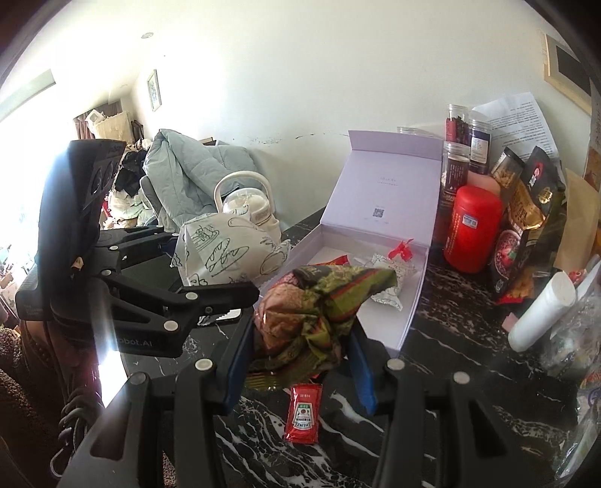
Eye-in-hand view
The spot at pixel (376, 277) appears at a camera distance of 10cm.
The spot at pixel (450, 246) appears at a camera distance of 38cm.
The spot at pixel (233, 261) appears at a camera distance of 14cm.
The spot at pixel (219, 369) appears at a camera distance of 7cm.
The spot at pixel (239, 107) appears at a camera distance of 87cm.
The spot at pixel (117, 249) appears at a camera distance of 13cm.
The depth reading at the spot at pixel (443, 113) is 40cm.
